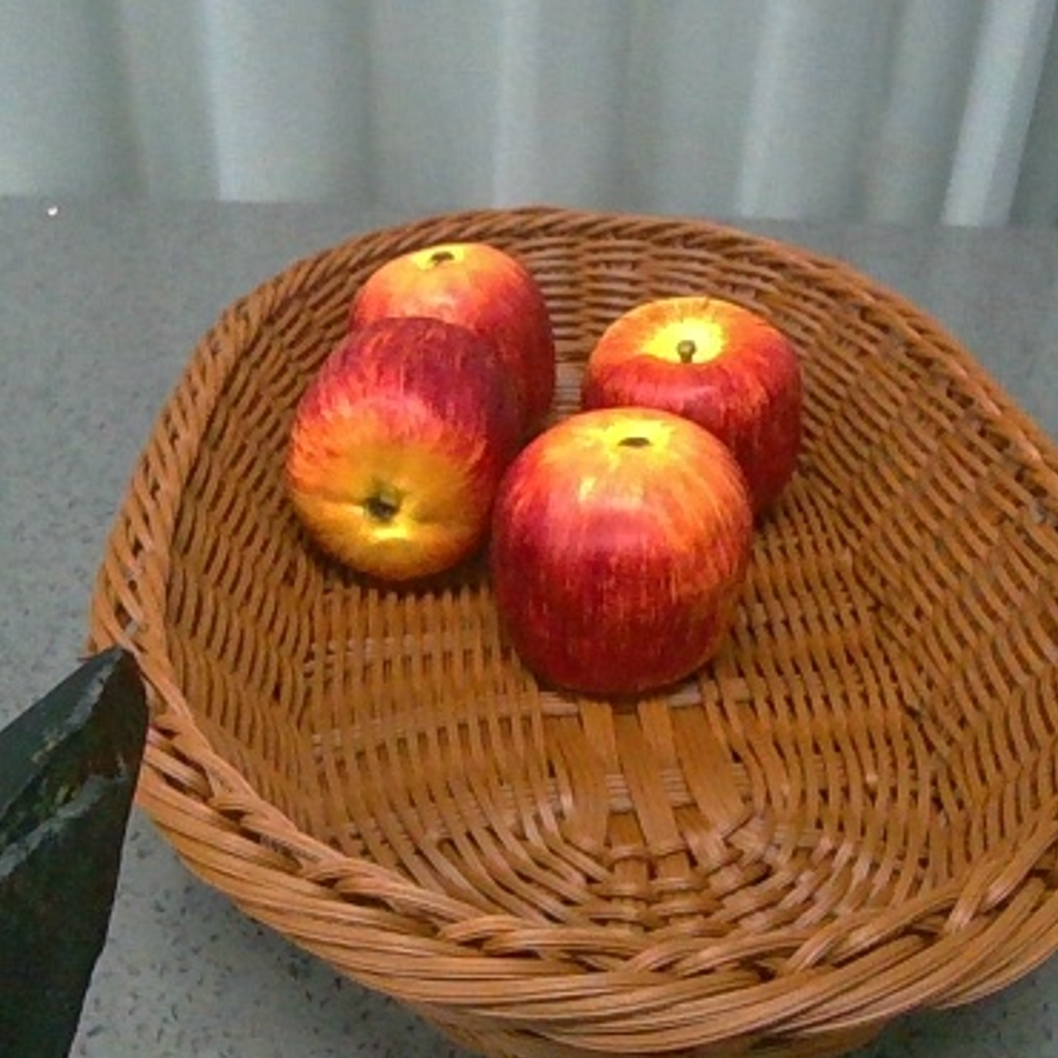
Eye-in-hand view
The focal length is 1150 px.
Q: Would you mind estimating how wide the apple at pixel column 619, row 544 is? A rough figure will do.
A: About 6 cm
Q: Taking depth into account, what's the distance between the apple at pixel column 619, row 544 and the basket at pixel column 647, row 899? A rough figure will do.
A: About 8 cm
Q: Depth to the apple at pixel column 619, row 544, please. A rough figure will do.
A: About 27 cm
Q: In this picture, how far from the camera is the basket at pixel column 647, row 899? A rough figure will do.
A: About 24 cm
